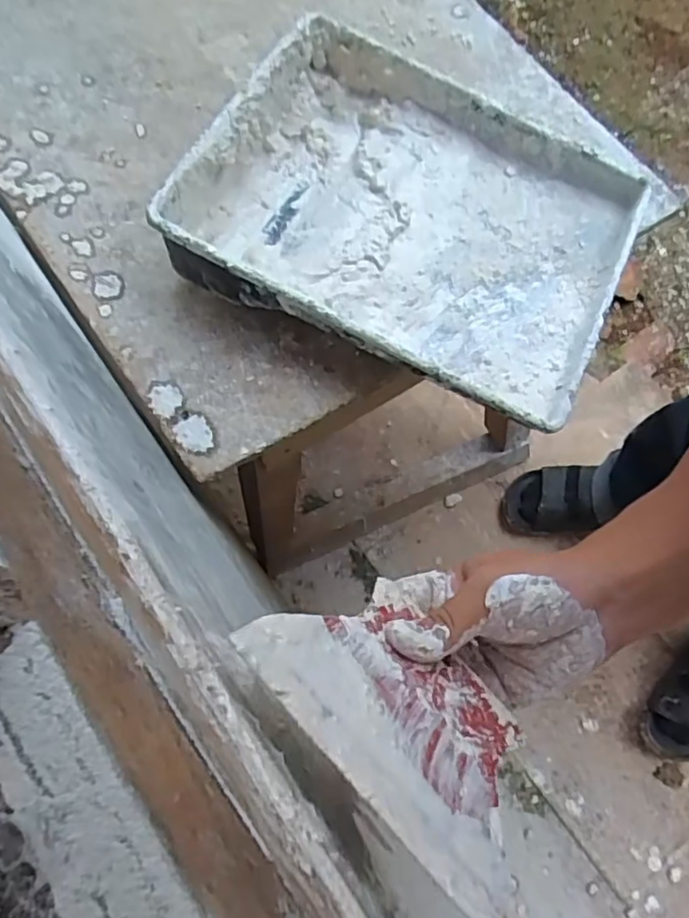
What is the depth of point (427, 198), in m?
0.489
